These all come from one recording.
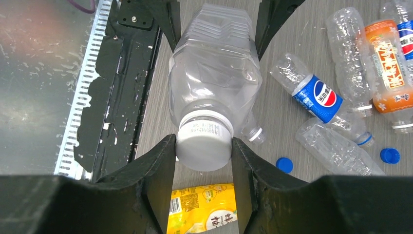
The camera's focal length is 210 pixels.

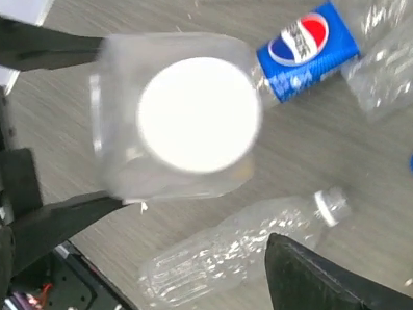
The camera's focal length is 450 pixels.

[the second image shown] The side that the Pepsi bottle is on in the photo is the right.
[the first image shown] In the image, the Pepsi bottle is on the right.
